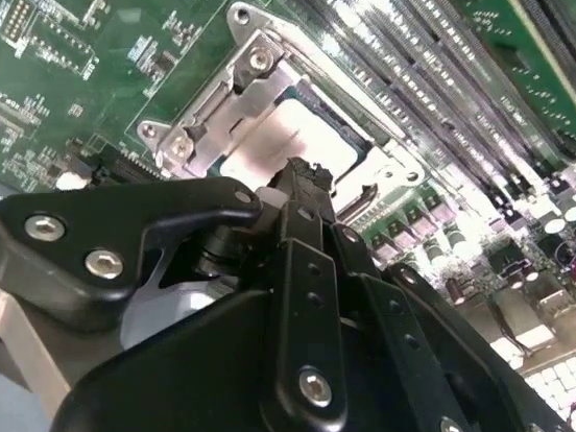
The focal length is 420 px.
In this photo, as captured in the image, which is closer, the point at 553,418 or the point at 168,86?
the point at 553,418

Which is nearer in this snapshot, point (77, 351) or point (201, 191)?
point (77, 351)

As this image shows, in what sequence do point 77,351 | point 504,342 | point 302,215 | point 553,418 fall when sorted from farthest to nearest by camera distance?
point 504,342
point 302,215
point 553,418
point 77,351

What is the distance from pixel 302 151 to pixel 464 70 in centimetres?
6.5

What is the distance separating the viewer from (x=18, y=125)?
0.509 feet

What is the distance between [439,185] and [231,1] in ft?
0.371

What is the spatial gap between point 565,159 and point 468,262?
0.071 meters

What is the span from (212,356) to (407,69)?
0.403 feet

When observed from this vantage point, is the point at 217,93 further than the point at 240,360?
Yes

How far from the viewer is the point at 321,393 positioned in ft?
0.207

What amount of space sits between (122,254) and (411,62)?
4.72 inches

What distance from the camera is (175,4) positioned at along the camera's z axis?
132 millimetres

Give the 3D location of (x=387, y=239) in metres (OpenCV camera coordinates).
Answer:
(0.046, 0.011, 0.195)

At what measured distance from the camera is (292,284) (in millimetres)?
84

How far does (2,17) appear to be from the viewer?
0.430ft

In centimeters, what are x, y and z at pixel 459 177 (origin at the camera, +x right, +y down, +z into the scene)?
(7.4, -1.6, 18.0)

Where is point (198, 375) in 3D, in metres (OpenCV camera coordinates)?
(-0.014, 0.024, 0.063)

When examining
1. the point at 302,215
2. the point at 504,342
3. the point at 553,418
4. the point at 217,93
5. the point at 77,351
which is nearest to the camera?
the point at 77,351

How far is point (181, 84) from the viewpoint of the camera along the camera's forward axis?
0.487 ft

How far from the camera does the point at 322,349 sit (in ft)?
0.236

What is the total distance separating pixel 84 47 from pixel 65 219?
9.3 cm

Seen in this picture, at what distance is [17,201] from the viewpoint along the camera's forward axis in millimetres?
70

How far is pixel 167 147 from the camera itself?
0.520ft
